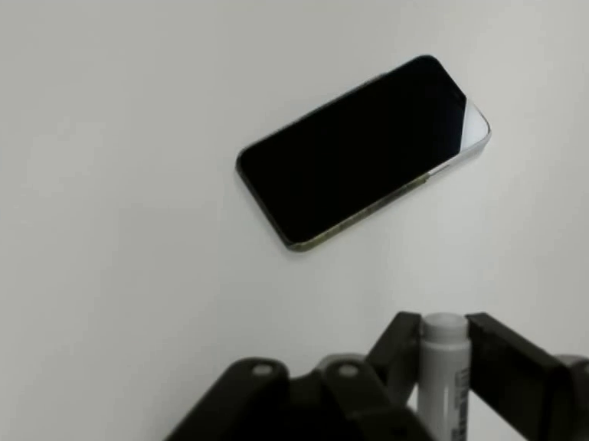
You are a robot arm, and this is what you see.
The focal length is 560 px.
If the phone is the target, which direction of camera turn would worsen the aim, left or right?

left

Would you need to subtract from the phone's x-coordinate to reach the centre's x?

yes

